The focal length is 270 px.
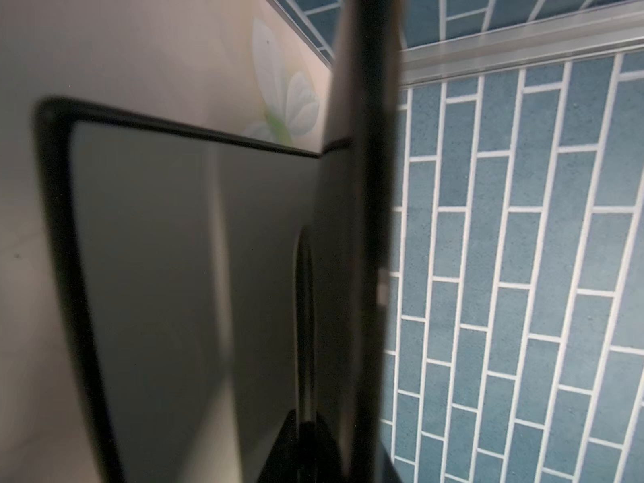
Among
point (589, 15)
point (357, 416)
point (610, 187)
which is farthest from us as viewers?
point (610, 187)

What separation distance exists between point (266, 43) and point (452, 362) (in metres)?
0.423

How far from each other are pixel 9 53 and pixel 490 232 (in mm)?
407

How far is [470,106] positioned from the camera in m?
0.343

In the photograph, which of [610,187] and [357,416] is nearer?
[357,416]

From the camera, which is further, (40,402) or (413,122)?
(413,122)

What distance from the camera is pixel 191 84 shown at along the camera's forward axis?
0.114 m

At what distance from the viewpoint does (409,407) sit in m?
0.425

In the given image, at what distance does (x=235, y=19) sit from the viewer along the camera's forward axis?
0.137m

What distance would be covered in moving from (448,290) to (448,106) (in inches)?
8.94

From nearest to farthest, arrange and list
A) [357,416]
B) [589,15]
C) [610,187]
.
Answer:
[357,416]
[589,15]
[610,187]

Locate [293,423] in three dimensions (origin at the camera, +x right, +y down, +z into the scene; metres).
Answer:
(-0.009, 0.053, 0.080)

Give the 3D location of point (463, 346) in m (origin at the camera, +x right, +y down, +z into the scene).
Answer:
(0.207, 0.144, 0.381)

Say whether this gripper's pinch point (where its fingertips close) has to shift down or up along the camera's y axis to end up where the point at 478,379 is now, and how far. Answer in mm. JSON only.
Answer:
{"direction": "down", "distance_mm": 131}

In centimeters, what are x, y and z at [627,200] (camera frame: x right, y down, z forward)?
(33.5, -4.2, 29.5)

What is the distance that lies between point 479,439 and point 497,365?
4.77 inches

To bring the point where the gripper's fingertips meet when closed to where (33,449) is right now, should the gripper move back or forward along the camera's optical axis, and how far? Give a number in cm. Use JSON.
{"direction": "back", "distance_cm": 2.1}

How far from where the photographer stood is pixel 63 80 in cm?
7.7

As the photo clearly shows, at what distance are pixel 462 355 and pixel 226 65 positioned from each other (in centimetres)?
42.4

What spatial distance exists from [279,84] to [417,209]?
10.55 inches

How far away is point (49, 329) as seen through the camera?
7.2cm

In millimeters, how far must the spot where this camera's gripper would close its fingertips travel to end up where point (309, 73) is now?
209

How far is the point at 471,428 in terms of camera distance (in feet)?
1.279

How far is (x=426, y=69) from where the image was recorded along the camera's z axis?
1.140 ft

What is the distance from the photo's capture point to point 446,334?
387 mm

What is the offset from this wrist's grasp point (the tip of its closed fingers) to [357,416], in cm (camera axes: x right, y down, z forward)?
(0.8, -1.7, -2.5)

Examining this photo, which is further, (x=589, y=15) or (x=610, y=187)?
(x=610, y=187)
